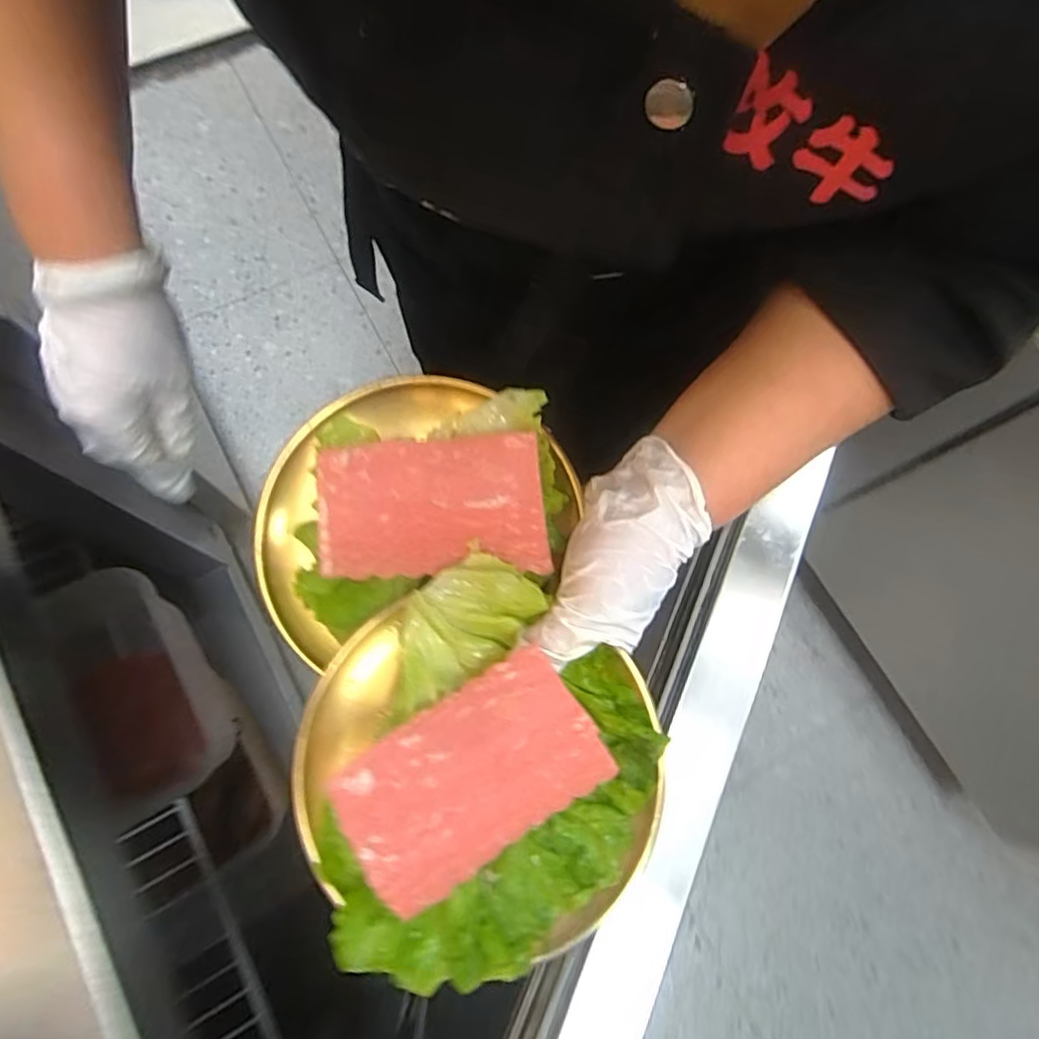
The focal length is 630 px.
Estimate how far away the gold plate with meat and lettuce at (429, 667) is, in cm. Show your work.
Edges: (516, 568), (348, 972)
True size ~ 19.7 cm
Size in the image = sqrt((516 - 348)**2 + (972 - 568)**2) = 438 px
Distance = focal length * true size / size in the image = 630 * 19.7 / 438 = 28.3 cm
